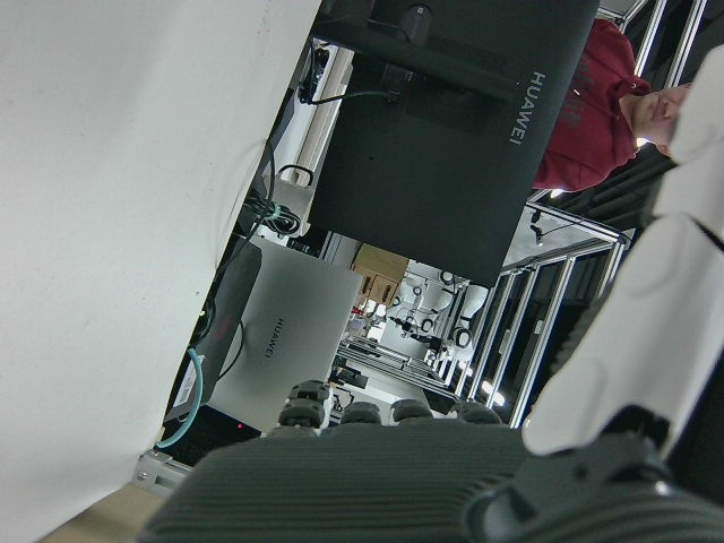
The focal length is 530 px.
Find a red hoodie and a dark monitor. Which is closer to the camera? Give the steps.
Red hoodie: at (592, 140), depth ≈ 156.3 cm
Dark monitor: at (428, 172), depth ≈ 79.9 cm
Comparison: 79.9 < 156.3
Answer: dark monitor
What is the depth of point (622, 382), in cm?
8.2
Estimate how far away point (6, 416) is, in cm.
31.1
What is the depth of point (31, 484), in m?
0.365
